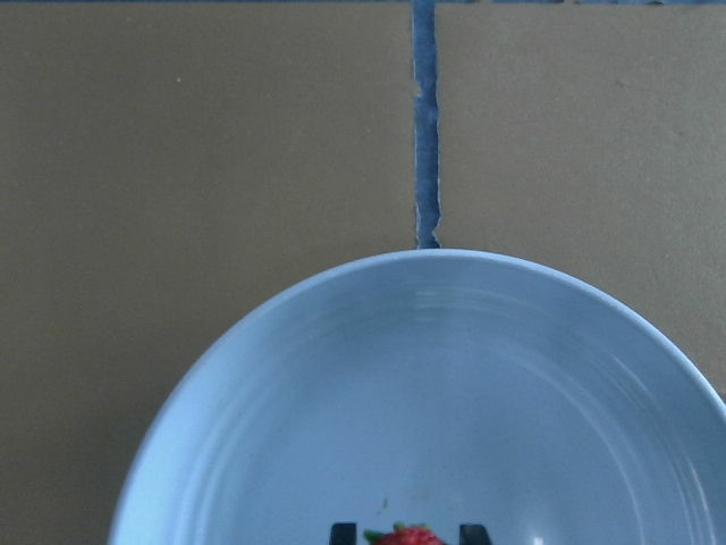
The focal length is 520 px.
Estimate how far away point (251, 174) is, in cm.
20.5
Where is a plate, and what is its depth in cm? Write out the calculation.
Position in the image: (445, 388)
Opposite edges: (418, 250), (418, 521)
Size in pixels = 521 - 250 = 271 px
Actual size ≈ 9.3 cm
Distance from the camera = focal length × actual size / size in pixels = 520 × 9.3 / 271 = 17.8 cm
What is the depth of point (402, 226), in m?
0.202
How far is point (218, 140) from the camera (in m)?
0.208
